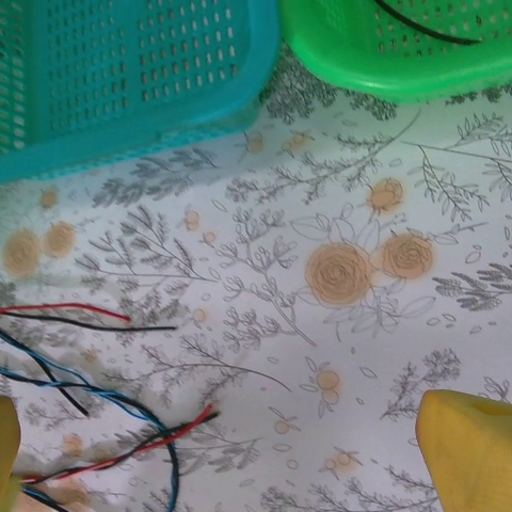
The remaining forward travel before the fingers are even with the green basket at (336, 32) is 5.3 in.
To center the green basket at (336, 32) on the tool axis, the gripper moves 2.1 in right and 3.3 in up.
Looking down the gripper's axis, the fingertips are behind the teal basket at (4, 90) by 11.7 in.
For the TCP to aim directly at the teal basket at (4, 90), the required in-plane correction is 6.7 in left and 2.0 in up.
